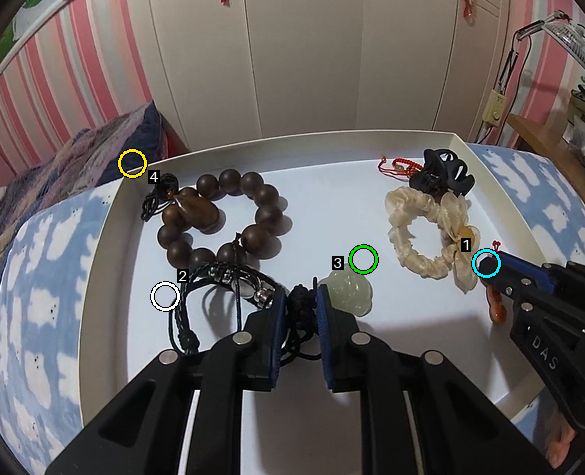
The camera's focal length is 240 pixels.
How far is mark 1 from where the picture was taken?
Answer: 12.7 cm.
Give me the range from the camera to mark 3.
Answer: 15.6 cm.
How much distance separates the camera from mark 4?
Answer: 62.2 cm.
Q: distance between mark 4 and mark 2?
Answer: 69.8 cm.
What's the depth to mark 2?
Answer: 14.5 cm.
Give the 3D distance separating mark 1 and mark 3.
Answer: 9.3 cm.
